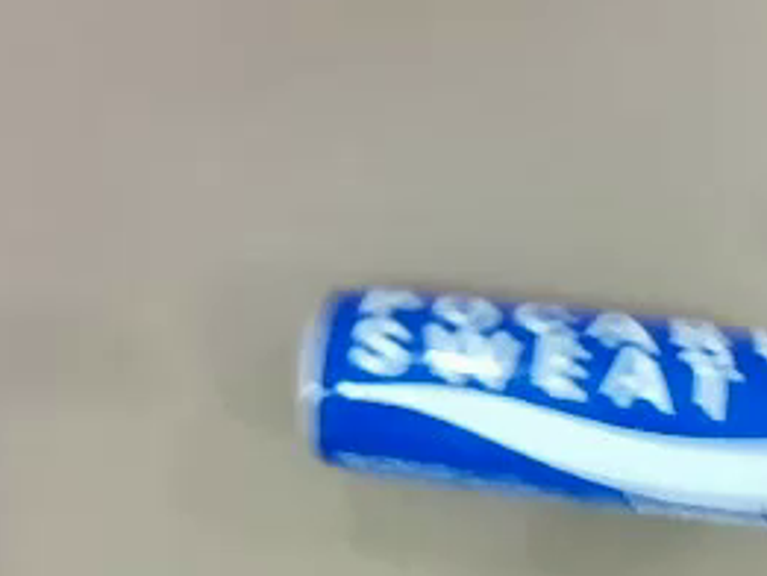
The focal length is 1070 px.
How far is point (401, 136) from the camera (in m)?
0.30
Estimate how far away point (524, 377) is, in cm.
26.4
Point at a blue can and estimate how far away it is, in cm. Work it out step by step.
Location: (686, 418)
Edges: (549, 493), (569, 306)
Size in pixels = √((569 - 549)² + (493 - 306)²) = 188 px
Actual size ≈ 4.9 cm
Distance = focal length × actual size / size in pixels = 1070 × 4.9 / 188 = 27.9 cm
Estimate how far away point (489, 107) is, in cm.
29.7
